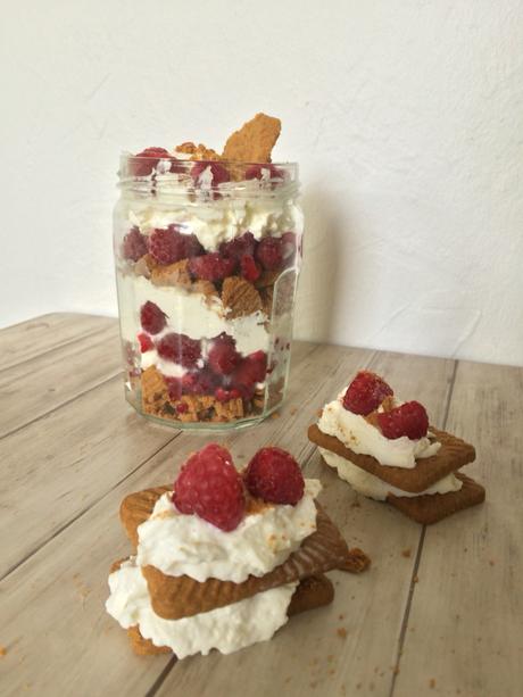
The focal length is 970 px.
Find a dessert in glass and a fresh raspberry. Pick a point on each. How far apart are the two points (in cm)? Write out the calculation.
Dessert in glass: at (206, 283), depth ≈ 39.8 cm
Fresh raspberry: at (210, 488), depth ≈ 28.4 cm
Offset across the image ≈ 6.8 cm
Depth offset = 39.8 - 28.4 = 11.4 cm
Total distance = √(offset across the image² + depth offset²) = √(6.8² + 11.4²) = 13.3 cm
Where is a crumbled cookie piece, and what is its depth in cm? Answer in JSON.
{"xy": [254, 140], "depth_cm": 42.4}
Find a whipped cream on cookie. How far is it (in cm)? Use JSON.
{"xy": [201, 624], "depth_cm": 28.0}
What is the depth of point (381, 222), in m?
0.553
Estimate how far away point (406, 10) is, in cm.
51.0
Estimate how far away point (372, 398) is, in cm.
36.7
